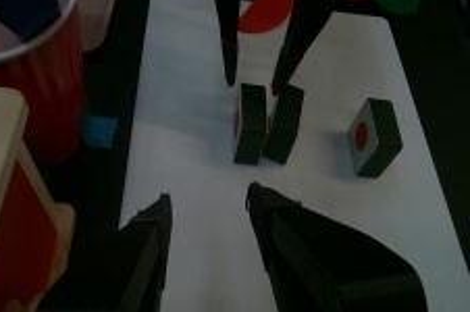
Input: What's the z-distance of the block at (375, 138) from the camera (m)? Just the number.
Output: 0.238
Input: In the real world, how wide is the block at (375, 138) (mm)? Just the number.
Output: 35
